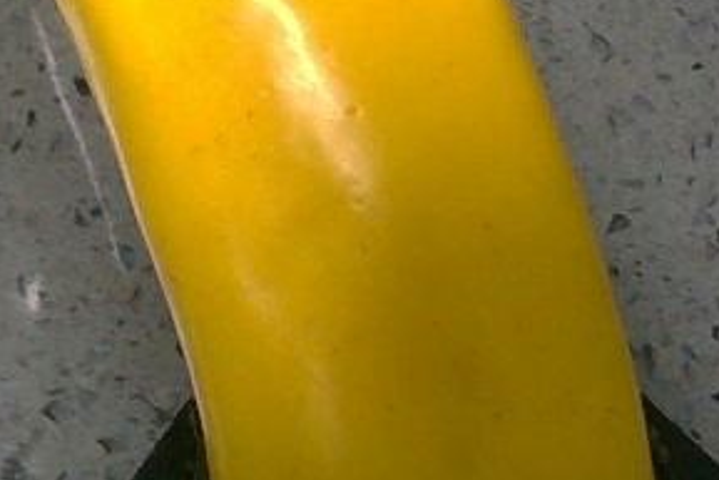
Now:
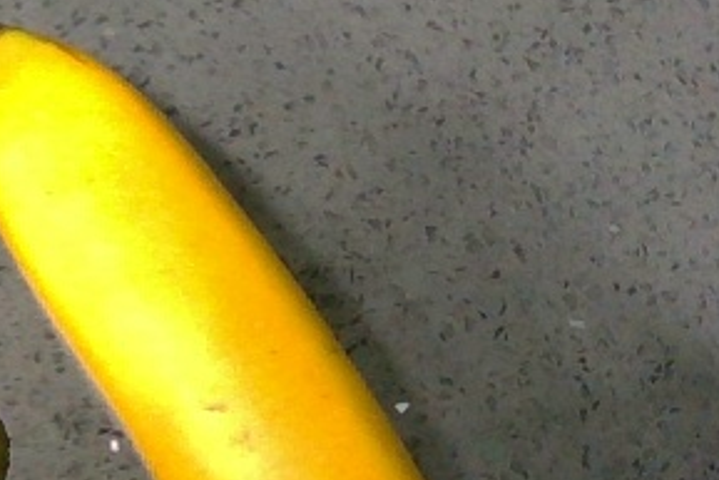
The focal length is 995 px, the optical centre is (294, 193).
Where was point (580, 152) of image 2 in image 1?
out of view
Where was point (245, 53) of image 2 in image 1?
out of view
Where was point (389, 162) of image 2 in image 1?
out of view
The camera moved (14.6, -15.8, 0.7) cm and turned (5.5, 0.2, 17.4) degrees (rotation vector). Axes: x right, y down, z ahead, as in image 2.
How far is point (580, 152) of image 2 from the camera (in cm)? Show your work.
In image 1: out of view, so can't triangulate
Depth by eye ≈ 19.7 cm
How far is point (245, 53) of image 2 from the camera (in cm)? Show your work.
In image 1: out of view, so can't triangulate
Depth by eye ≈ 19.4 cm
